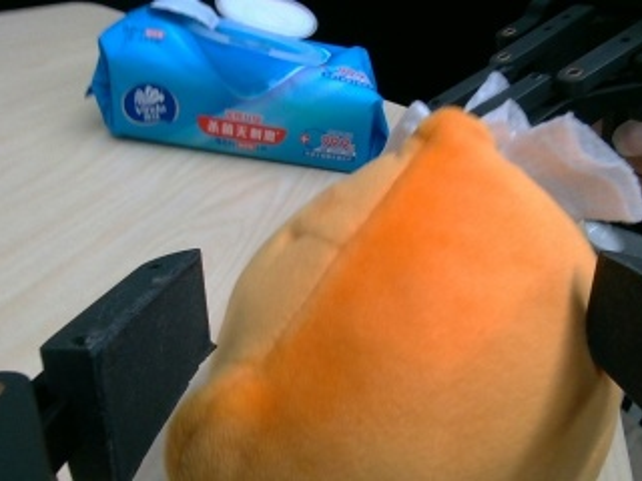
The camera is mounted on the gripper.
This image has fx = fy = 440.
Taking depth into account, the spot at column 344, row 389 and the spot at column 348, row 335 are 1.1 cm apart.
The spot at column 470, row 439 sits 8.5 cm from the camera.
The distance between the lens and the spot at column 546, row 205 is 9.0 cm.
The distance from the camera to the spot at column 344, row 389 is 8.6 cm.
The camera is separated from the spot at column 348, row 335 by 8.9 cm.
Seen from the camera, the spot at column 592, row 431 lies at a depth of 8.6 cm.
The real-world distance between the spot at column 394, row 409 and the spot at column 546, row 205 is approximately 5.3 cm.
